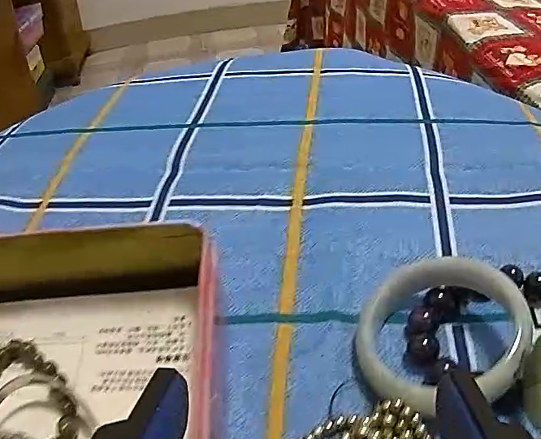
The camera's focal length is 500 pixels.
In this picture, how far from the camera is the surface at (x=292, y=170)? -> About 0.296 meters
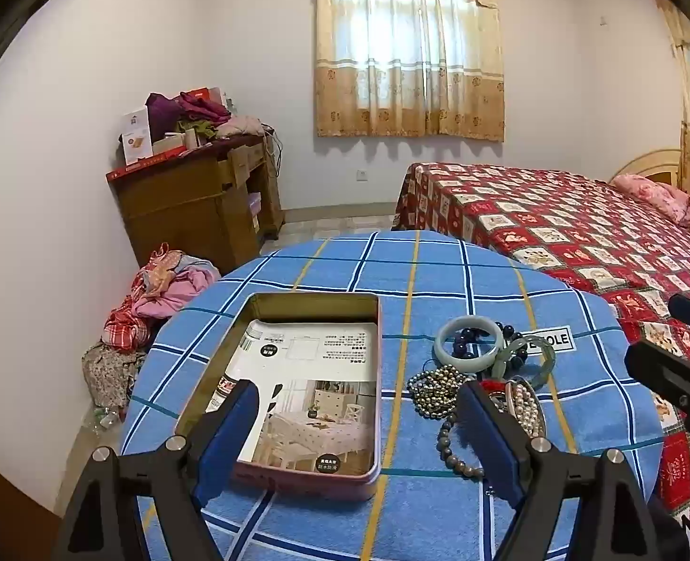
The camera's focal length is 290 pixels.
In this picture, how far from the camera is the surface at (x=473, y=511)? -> About 0.139 meters
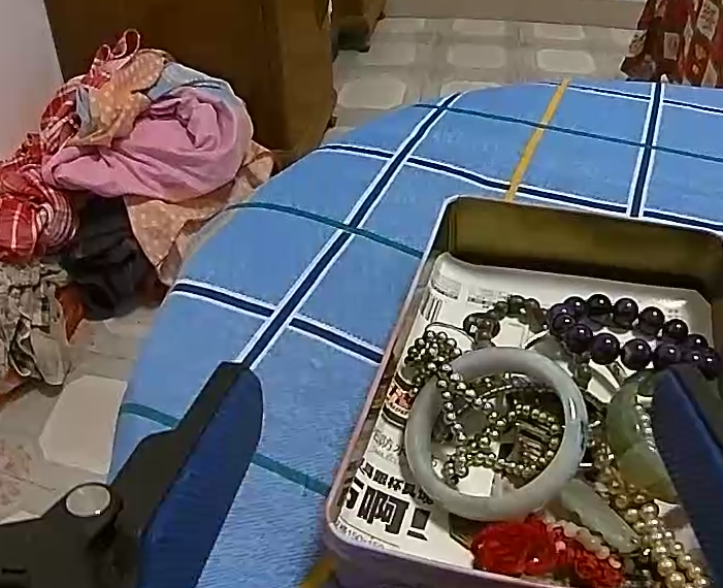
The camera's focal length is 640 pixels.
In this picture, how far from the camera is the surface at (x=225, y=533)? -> About 0.234 meters
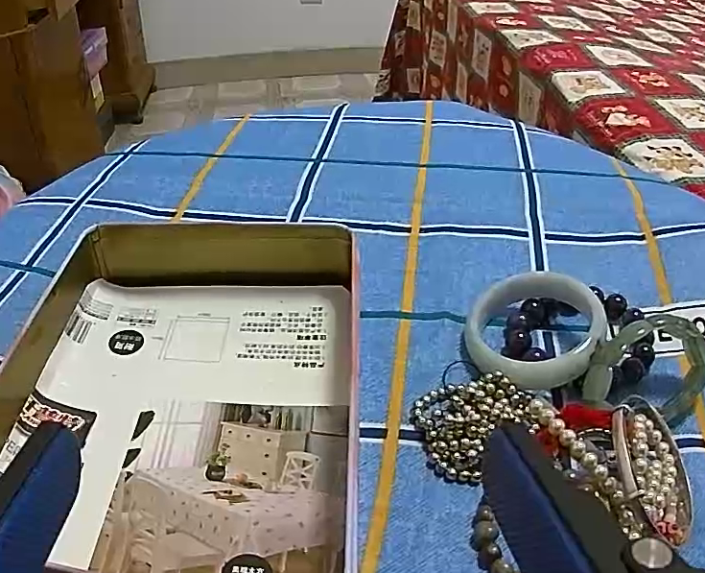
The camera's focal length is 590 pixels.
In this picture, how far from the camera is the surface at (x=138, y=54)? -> About 1.986 meters
